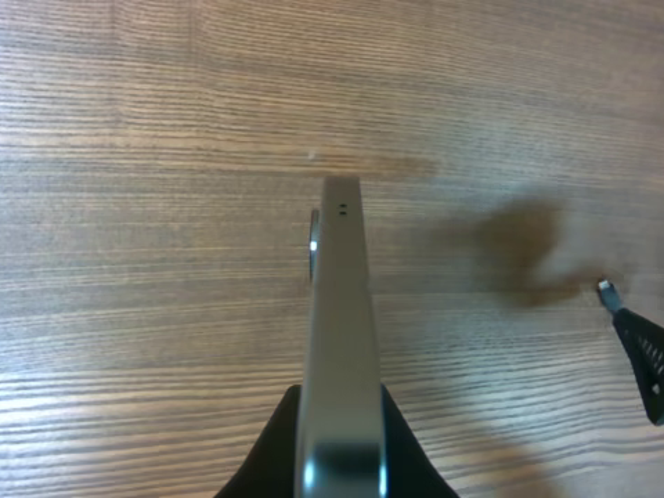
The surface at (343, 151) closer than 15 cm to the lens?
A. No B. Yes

A. No

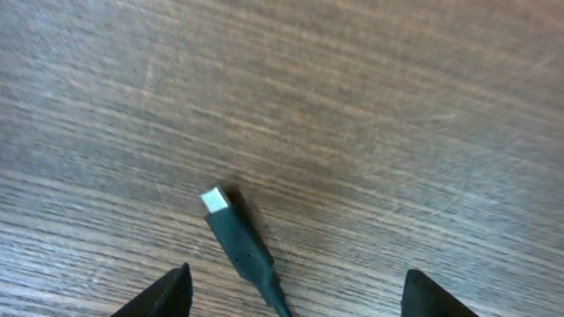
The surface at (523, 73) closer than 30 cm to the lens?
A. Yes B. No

A. Yes

